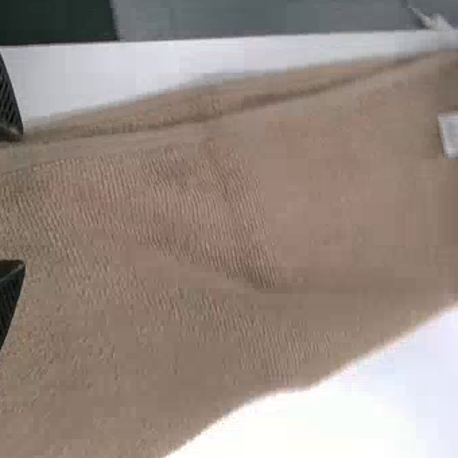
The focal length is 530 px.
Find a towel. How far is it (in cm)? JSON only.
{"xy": [174, 228], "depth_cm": 26.0}
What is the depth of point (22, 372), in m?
0.230
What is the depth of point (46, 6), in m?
0.688
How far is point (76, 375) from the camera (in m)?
0.240
